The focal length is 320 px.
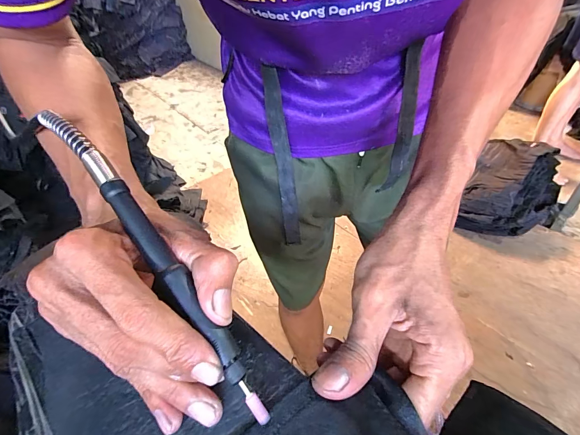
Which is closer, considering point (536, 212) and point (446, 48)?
point (446, 48)

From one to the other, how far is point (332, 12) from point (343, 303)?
3.715ft

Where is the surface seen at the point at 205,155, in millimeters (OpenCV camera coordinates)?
(-588, -431, 2238)

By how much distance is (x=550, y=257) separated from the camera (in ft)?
4.389

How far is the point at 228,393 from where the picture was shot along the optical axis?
181mm

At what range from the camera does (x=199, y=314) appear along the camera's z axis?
0.168 meters

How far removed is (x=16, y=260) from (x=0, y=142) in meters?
0.471

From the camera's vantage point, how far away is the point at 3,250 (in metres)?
1.169

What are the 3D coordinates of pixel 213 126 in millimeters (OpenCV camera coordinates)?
(-594, -704, 2504)

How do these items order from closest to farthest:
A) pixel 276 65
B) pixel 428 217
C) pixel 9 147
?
pixel 428 217 < pixel 276 65 < pixel 9 147

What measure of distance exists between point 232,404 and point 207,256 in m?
0.084

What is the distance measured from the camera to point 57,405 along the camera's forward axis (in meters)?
0.192

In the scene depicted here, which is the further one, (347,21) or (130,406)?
(347,21)

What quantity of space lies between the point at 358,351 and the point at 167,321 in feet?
0.349

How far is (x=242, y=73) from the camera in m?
0.394

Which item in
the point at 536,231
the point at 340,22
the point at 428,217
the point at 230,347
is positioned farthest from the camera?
the point at 536,231

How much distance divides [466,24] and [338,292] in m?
1.102

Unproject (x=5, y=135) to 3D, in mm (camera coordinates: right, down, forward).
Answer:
(-1146, -328, 1310)

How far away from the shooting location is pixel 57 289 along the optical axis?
15.5 cm

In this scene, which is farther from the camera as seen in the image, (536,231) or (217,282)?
(536,231)

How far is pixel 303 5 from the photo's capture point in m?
0.215

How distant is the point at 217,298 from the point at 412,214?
13.4cm

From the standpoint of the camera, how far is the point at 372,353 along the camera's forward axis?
0.185m
